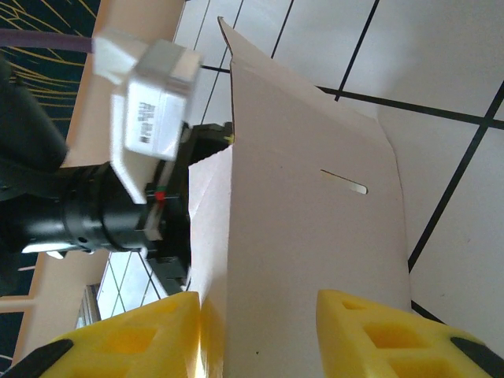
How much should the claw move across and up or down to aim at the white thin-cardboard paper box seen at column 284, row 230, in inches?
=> 0.4 right, 0.4 up
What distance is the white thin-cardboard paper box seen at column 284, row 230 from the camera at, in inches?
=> 4.4
